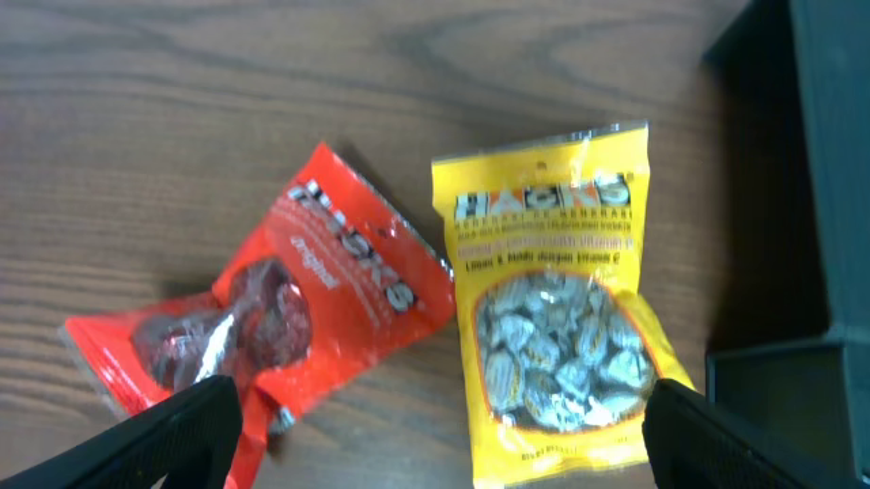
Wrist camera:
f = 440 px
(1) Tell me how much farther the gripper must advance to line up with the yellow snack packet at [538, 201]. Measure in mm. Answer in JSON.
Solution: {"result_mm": 140}
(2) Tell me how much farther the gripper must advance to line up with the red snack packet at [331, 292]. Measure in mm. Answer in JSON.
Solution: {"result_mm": 103}
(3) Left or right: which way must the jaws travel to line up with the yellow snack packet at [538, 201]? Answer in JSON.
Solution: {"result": "right"}
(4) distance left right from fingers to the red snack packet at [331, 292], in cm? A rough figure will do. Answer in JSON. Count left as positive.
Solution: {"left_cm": 5}
